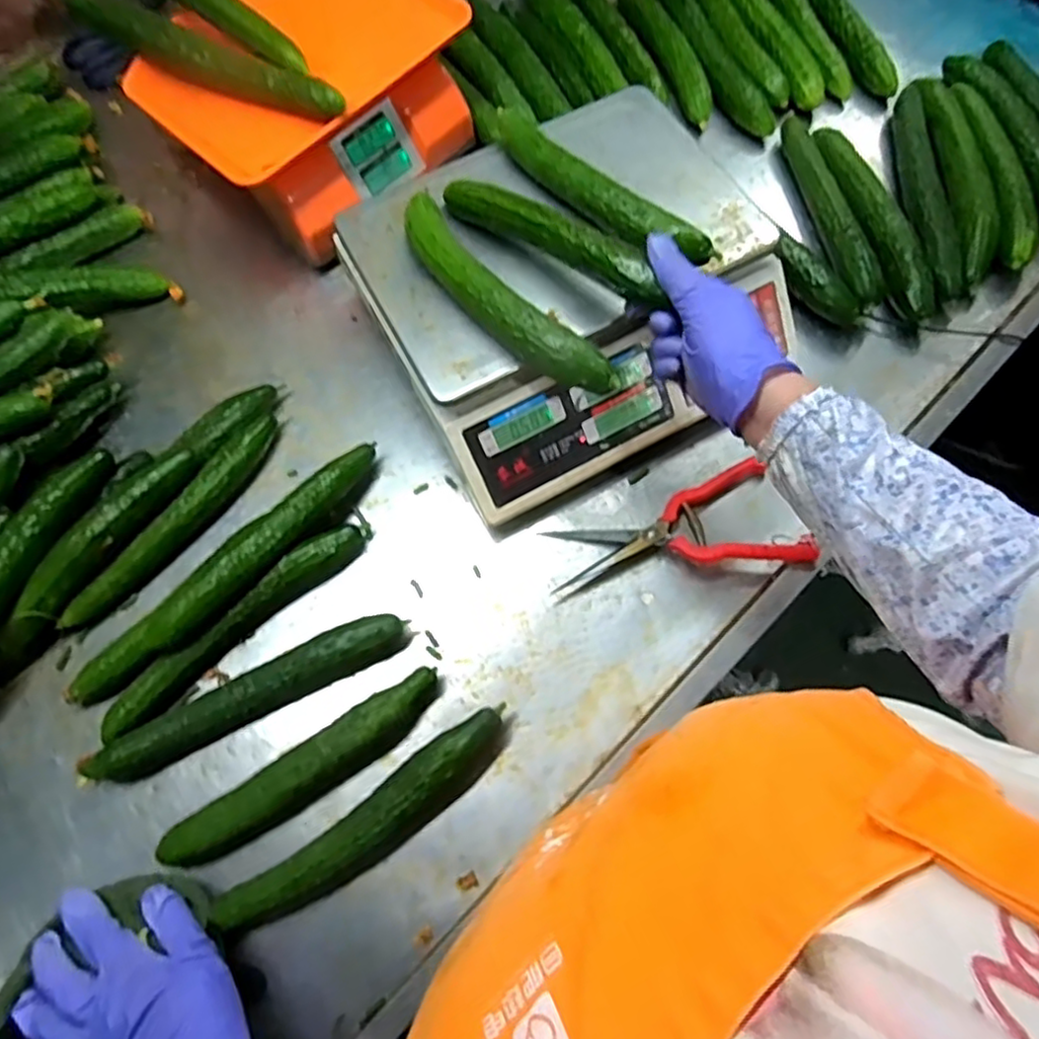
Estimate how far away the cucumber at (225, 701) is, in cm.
53.9
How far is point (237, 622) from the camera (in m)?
0.548
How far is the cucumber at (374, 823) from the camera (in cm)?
50.5
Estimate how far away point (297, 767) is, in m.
0.497
